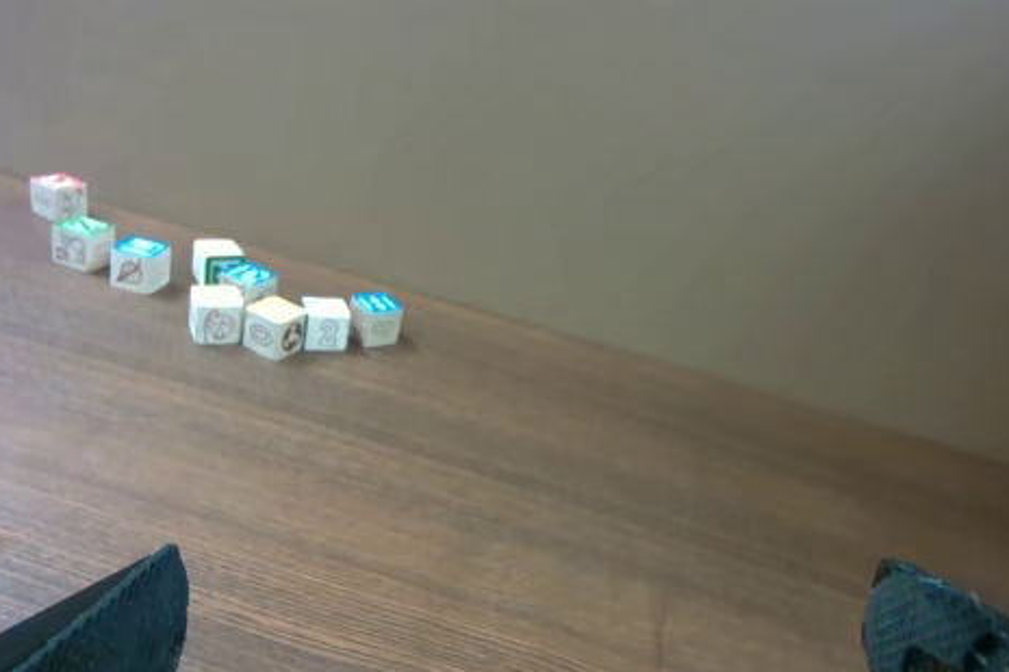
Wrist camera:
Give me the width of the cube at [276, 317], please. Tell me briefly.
Best guess: 3.7 cm.
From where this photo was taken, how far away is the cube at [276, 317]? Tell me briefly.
47.2 cm or so.
